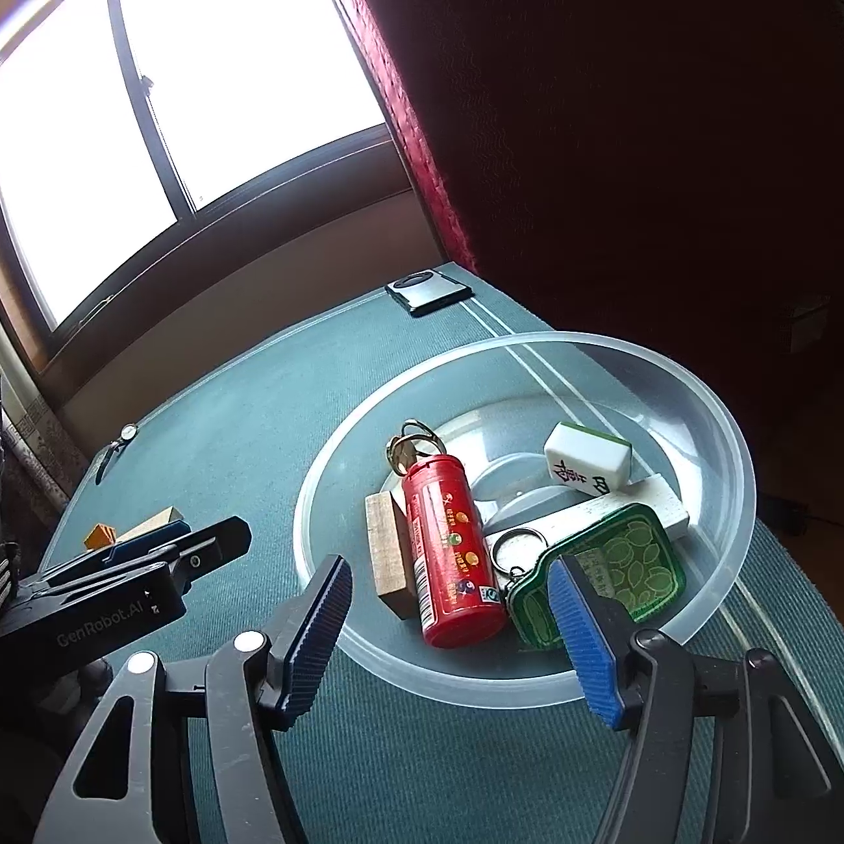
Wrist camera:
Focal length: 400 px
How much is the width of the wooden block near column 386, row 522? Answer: 18 mm.
